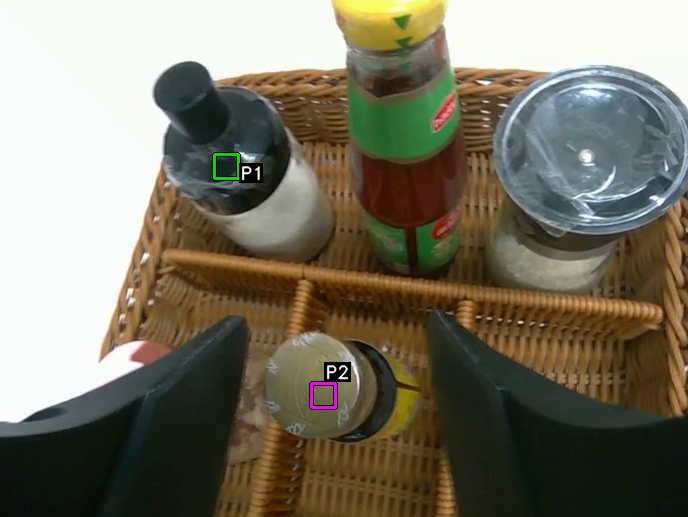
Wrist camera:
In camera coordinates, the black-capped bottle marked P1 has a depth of 20.4 centimeters.
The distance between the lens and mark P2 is 12.4 centimeters.
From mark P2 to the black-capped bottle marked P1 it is 12.0 centimeters.
